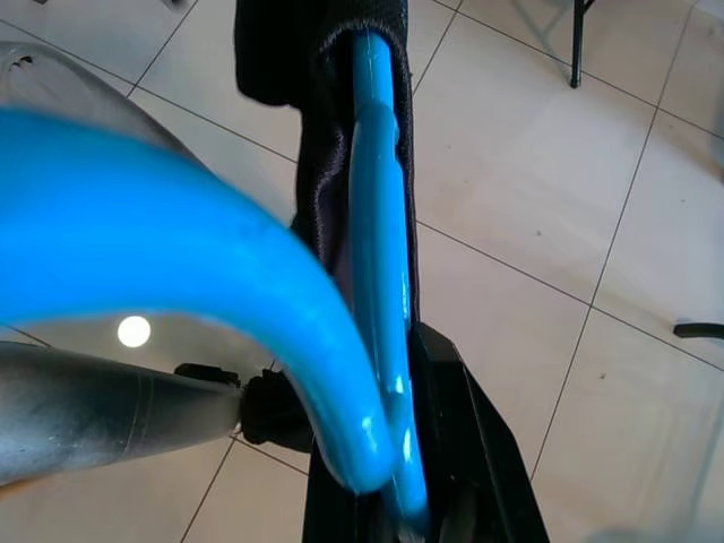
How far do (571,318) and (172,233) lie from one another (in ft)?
3.370

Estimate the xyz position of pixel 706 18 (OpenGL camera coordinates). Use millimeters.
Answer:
(889, 639, -1197)

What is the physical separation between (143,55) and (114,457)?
3.130 feet

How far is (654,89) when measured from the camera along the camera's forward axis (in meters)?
1.131

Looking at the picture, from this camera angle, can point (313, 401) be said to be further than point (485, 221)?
No

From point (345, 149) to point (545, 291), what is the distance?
0.961 metres

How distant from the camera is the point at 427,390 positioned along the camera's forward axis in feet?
0.252

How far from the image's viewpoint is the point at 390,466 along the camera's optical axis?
6.1 centimetres

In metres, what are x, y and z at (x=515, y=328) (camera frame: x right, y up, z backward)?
(0.315, -0.127, -0.947)

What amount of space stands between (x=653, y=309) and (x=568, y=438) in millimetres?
339

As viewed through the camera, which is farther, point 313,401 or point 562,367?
point 562,367

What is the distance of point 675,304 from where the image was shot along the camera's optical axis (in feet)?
3.260

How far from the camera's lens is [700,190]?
106.9 centimetres

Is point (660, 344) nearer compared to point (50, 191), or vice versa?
point (50, 191)

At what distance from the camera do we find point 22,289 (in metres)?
0.054

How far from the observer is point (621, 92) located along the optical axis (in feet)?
3.688

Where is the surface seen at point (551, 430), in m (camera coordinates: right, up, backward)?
(0.374, -0.323, -0.907)

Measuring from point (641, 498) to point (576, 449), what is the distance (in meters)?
0.147

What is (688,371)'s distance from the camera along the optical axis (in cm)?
95.8

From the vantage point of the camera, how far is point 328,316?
2.47 inches

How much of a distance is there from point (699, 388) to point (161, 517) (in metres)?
1.071
